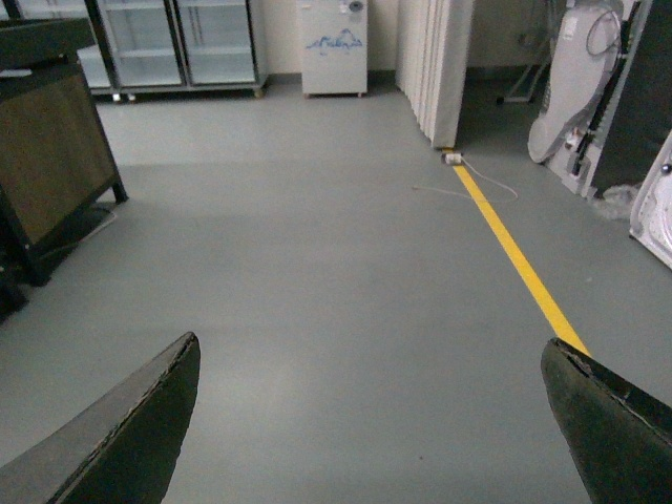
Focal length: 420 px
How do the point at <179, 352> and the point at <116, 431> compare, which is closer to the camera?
The point at <116, 431>.
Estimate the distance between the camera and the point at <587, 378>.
83 millimeters.
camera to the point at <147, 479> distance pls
77 millimeters.
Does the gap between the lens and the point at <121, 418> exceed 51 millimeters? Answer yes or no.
Yes.
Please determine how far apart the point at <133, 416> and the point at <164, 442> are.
14 millimeters.
